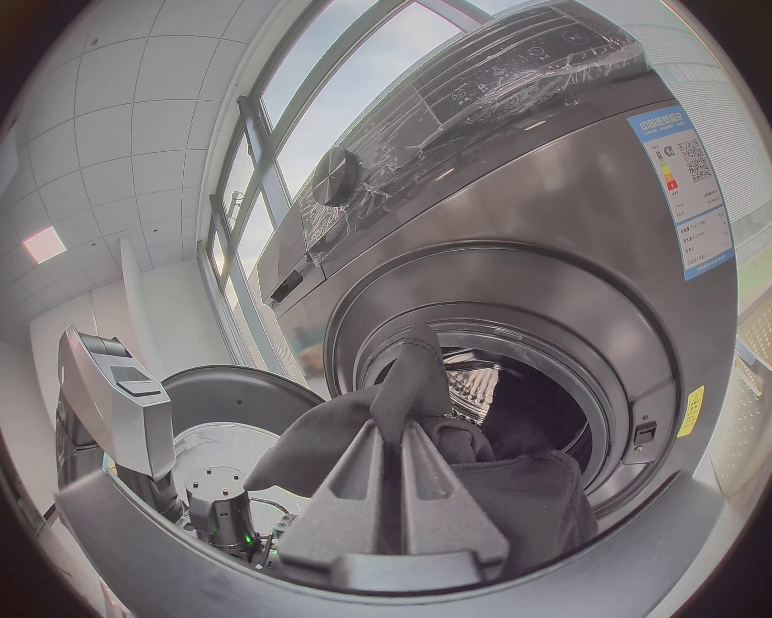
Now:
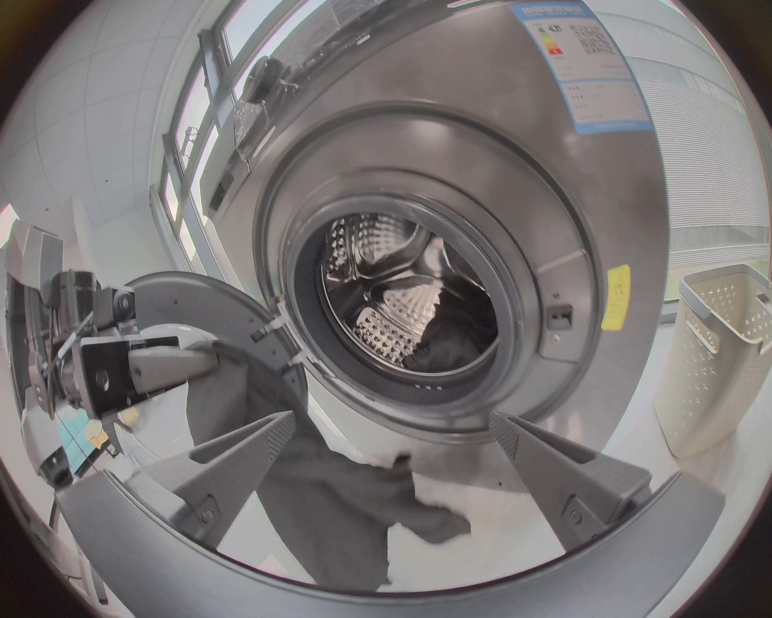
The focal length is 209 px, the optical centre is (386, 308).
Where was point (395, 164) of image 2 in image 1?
[508, 303]
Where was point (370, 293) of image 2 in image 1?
hidden
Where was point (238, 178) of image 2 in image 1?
[308, 281]
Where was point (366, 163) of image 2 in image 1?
[474, 298]
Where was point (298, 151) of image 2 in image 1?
[388, 271]
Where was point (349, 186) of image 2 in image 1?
[450, 318]
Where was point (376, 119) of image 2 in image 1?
[490, 254]
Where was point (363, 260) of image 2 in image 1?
hidden
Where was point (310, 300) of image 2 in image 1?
hidden
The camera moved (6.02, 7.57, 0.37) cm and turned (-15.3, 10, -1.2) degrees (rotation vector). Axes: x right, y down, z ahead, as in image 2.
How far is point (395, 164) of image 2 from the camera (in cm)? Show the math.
Same point in image 1: (508, 303)
Lens distortion: too large to triangulate
Depth ≈ 15.1 cm
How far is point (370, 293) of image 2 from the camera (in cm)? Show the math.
Same point in image 1: hidden, so can't triangulate
Depth ≈ 62.5 cm
